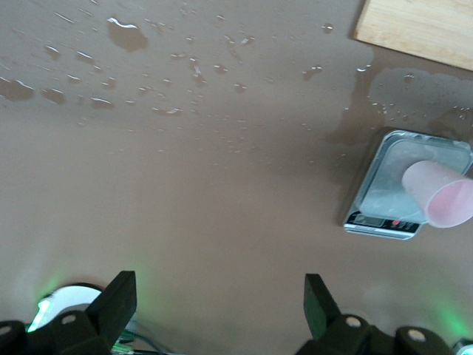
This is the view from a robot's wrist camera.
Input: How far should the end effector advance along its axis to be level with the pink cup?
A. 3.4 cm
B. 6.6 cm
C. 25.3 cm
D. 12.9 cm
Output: C. 25.3 cm
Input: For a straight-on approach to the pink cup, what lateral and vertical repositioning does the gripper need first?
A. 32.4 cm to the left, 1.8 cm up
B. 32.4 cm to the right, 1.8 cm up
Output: B. 32.4 cm to the right, 1.8 cm up
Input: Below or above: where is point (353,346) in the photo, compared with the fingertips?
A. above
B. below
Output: B. below
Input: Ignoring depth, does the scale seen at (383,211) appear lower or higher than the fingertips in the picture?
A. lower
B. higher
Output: B. higher
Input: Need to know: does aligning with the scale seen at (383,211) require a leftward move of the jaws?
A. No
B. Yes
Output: A. No
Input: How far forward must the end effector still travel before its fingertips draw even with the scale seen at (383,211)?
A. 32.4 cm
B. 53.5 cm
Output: A. 32.4 cm
